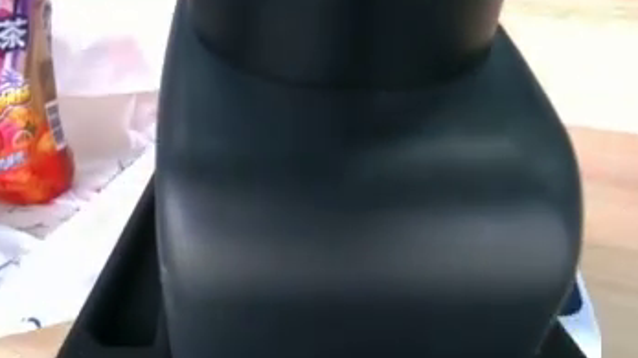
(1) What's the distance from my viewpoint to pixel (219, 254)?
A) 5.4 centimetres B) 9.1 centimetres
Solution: A) 5.4 centimetres
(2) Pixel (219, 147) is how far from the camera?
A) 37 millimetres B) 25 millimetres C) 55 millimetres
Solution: C) 55 millimetres
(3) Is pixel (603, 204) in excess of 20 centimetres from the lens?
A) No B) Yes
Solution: B) Yes
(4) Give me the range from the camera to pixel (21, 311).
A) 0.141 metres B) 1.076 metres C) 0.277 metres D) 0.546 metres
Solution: C) 0.277 metres
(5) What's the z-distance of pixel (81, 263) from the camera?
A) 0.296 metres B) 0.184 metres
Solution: A) 0.296 metres
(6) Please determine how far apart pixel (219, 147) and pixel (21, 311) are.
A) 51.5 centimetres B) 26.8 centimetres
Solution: B) 26.8 centimetres
